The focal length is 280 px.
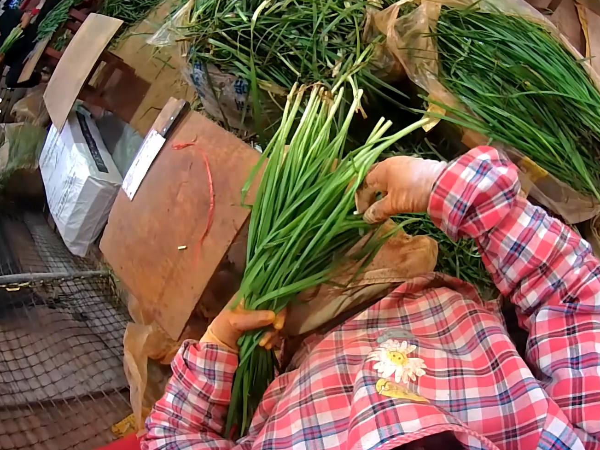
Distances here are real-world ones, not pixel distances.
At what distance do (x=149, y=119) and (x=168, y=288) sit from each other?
0.775 m

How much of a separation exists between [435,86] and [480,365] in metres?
0.479

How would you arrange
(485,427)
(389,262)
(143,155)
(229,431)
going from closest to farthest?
(485,427), (229,431), (389,262), (143,155)

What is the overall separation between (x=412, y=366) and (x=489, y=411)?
8.4 centimetres

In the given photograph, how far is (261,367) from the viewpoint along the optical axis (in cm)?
33.5

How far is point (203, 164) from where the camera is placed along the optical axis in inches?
21.56

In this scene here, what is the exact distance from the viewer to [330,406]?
0.200 m

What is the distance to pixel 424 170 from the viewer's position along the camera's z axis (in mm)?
254

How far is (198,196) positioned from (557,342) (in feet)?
1.982

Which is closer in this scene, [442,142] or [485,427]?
[485,427]

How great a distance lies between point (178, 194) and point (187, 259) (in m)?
0.138

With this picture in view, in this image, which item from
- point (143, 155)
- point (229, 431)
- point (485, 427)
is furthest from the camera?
point (143, 155)

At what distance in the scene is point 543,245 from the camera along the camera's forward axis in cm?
18.4

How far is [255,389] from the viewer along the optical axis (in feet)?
1.079

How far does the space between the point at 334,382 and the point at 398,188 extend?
19.6cm

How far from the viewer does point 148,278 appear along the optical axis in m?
0.584

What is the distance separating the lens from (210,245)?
538 millimetres

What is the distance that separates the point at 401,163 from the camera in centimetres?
27.3

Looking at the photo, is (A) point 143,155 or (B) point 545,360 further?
(A) point 143,155

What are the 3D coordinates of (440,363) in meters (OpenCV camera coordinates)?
(0.130, 0.129, 0.218)

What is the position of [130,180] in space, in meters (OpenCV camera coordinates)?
(-0.427, -0.116, 0.611)

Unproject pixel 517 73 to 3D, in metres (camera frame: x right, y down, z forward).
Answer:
(0.364, -0.273, 0.326)

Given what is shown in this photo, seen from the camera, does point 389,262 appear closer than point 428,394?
No
